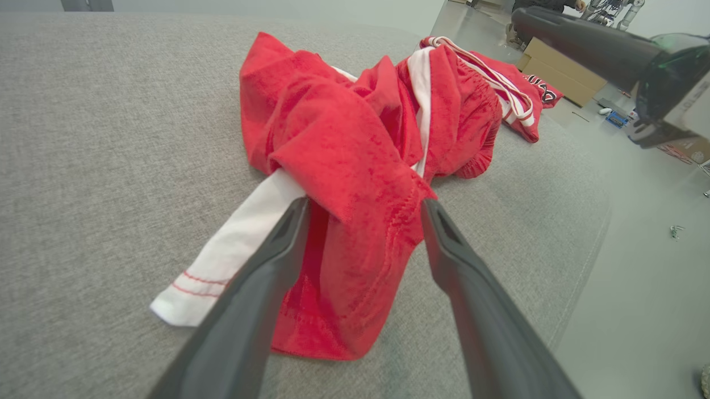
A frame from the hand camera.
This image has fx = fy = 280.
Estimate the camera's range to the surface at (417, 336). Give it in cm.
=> 14.3 cm.
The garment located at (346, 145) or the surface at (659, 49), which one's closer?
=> The garment located at (346, 145).
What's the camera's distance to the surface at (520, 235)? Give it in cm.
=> 22.2 cm.
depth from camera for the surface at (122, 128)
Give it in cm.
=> 15.1 cm.
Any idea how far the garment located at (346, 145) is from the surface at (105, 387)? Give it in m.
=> 0.118 m.
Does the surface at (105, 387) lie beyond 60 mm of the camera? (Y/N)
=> Y.
